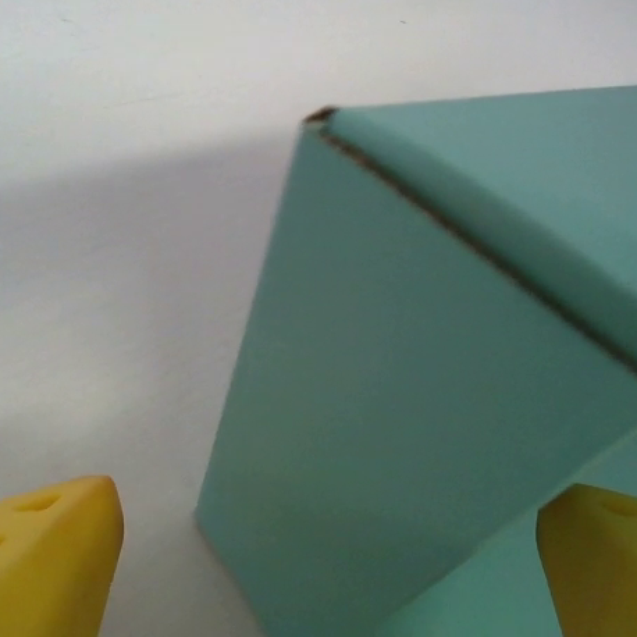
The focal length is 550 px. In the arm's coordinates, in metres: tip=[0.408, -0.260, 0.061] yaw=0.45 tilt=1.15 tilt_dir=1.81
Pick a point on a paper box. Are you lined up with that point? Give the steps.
Paper box: at (490, 269)
Where the gripper would land if lowered vertically: (343, 505)
Gap right in the picture ~ -0.013 m (as if seen from straight overhead; perspective puts the point's pixel right of the landing spot)
Gap up in the picture ~ 0.004 m
Picture right, in the arm's axes = (cos(yaw), sin(yaw)) = (cos(0.45), sin(0.45)) = (0.900, 0.435)
Picture up, in the arm's axes = (-sin(yaw), cos(yaw)) = (-0.435, 0.900)
Move = gap right * picture right + gap up * picture up = -0.013 * (0.900, 0.435) + 0.004 * (-0.435, 0.900) = (-0.013, -0.002) m
Goal = tip + move = (0.408, -0.260) + (-0.013, -0.002) = (0.395, -0.262) m
Length of the move = sqrt((-0.013)**2 + (-0.002)**2) = 0.013 m
Lined up (within 0.02 m)? 0.013 < 0.02, so yes
